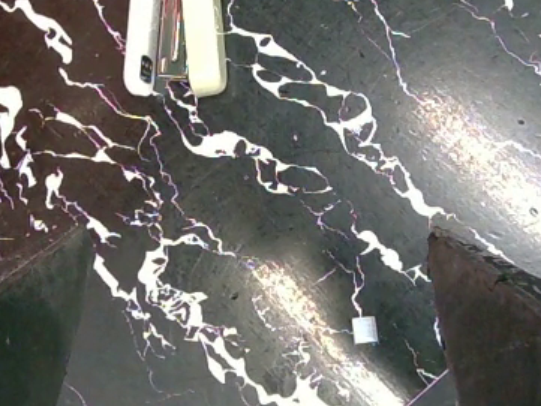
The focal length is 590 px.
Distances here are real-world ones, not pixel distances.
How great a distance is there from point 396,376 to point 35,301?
249 mm

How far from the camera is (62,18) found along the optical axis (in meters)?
0.342

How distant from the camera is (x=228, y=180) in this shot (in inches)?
13.06

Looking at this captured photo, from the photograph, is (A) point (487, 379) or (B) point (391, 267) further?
(B) point (391, 267)

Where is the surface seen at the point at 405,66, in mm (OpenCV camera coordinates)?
(74, -75, 317)

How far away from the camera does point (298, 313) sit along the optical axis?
12.96 inches

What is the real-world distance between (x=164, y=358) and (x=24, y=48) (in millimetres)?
203

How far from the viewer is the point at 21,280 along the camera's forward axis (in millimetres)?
109

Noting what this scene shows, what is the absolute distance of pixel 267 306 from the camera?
1.088ft

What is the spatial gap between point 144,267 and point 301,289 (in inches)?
3.61

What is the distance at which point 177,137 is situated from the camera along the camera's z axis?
0.335 metres

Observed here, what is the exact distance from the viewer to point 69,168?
34.4 centimetres

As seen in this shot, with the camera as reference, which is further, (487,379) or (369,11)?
(369,11)

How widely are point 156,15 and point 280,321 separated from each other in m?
0.182

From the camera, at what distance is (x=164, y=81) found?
1.096 ft

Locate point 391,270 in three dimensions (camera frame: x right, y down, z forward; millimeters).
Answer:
(66, 36, 322)

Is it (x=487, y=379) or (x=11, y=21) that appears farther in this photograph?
(x=11, y=21)

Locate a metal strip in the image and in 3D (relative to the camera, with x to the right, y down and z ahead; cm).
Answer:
(174, 3), at (-5.2, -10.7, 30.7)
